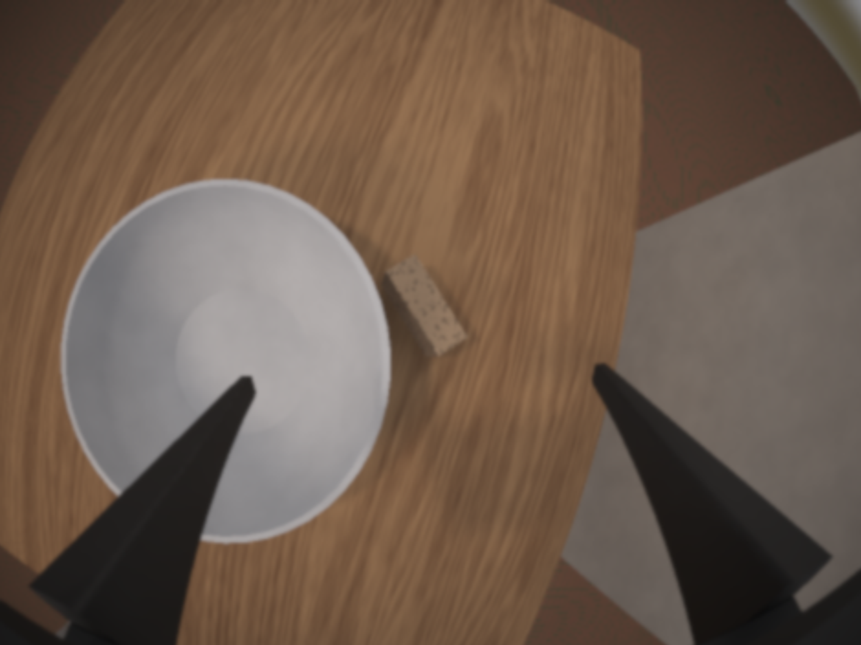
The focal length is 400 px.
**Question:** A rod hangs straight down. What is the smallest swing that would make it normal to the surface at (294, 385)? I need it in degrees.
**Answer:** 1

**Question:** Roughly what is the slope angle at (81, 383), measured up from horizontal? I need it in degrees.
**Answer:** 84

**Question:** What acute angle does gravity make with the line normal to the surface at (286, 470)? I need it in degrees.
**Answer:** 49

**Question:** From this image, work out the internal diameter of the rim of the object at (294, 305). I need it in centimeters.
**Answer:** 19.4

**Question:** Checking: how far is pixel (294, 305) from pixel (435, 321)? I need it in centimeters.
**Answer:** 10.0

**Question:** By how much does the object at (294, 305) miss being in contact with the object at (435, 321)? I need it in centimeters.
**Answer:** 1.8

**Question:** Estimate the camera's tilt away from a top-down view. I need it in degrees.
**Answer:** 12

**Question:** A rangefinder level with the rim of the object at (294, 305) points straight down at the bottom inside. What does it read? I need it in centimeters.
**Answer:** 7.5

